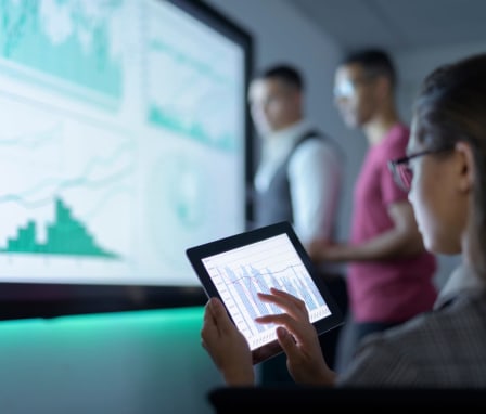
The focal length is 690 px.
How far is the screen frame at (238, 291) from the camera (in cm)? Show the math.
Edges: (221, 238), (280, 353)
True size ≈ 20.1 cm
Apparent size = √((280 - 221)² + (353 - 238)²) = 129 px
Depth = focal length · true size / apparent size = 690 · 20.1 / 129 = 107.5 cm
